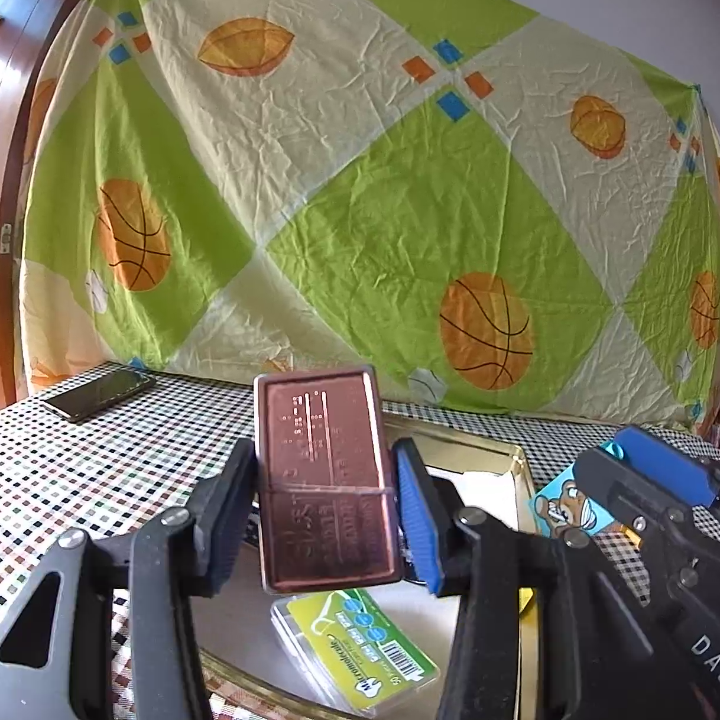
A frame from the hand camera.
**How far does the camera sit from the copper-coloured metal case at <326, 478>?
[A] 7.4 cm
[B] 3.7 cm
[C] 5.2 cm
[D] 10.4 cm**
[D] 10.4 cm

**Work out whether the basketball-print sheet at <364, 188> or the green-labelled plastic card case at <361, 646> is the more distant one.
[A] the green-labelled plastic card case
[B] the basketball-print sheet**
[B] the basketball-print sheet

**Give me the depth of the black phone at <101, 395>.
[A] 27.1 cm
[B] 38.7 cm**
[B] 38.7 cm

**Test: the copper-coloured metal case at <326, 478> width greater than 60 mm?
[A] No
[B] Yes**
[A] No

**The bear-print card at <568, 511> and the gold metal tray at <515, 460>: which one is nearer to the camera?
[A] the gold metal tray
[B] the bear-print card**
[B] the bear-print card

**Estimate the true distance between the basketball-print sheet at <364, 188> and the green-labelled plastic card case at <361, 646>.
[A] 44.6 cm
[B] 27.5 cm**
[A] 44.6 cm

